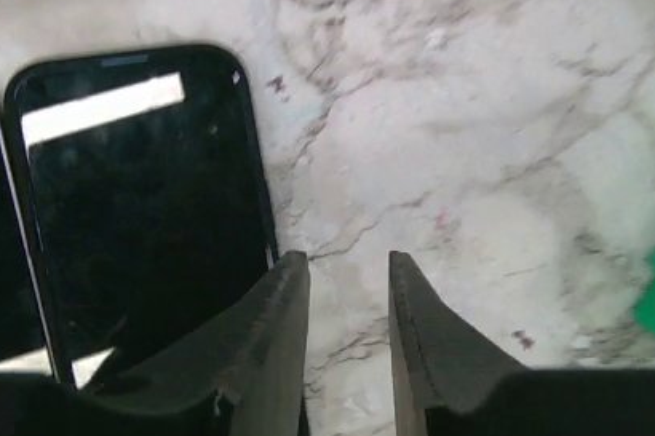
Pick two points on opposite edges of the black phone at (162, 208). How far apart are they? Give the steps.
Physical span ≈ 7.8 cm
Endpoints: (28, 233), (266, 189)
Apparent span = √((266 − 28)² + (233 − 189)²) = 242 px
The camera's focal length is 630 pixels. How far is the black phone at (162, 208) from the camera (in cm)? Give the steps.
Depth = focal length × physical span / apparent span = 630 × 7.8 / 242 = 20.3 cm
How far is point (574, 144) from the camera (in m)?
0.259
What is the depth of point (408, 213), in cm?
24.3
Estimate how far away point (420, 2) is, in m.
0.241
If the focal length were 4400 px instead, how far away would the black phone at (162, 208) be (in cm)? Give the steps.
Depth = focal length × physical span / apparent span = 4400 × 7.8 / 242 = 141.8 cm
